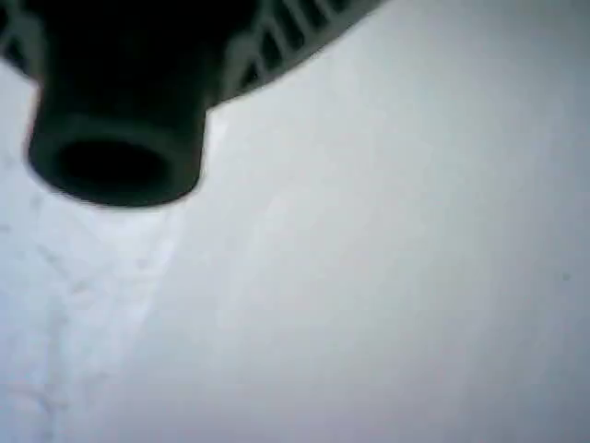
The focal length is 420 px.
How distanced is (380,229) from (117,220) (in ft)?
0.460

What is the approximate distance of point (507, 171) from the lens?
227 mm

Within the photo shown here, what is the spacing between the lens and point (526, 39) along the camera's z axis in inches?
8.38

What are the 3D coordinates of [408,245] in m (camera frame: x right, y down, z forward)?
(0.066, 0.017, 0.233)

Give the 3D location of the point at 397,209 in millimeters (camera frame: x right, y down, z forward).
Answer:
(59, -3, 228)

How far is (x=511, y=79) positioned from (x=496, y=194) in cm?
6.0

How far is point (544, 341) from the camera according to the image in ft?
0.821

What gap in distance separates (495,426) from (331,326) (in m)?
0.126

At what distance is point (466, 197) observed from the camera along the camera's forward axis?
0.229 m

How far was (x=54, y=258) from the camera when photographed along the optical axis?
0.222 meters

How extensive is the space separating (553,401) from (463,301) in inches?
3.69

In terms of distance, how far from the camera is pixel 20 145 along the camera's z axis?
0.684ft

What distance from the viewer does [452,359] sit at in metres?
0.249

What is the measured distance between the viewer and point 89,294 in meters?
0.227

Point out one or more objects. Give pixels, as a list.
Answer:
- black sleeve (115, 130)
